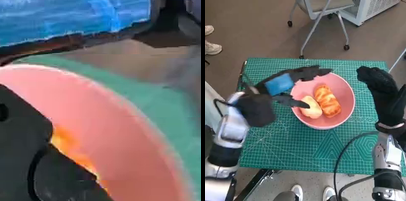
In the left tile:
<question>Depth order question: does point (48, 64) come after point (79, 81) going away from the camera?</question>
<answer>Yes.</answer>
<question>depth from camera for the bowl at (156, 183)</question>
<answer>It's 33.0 cm away.</answer>
<question>Tell me how far into the scene point (129, 99) sits, measured from the camera.</question>
<answer>Around 51.6 cm.</answer>
<question>Is point (145, 165) more distant from the camera than 60 cm?</question>
<answer>No.</answer>
<question>How far is the bowl at (156, 183) from point (145, 165)?</question>
<answer>They're about 1.8 cm apart.</answer>
<question>If I'm looking through this camera, how far away is point (177, 41)?</question>
<answer>That's 11.6 cm.</answer>
<question>Estimate the camera's range to point (170, 105).</question>
<answer>Around 55.8 cm.</answer>
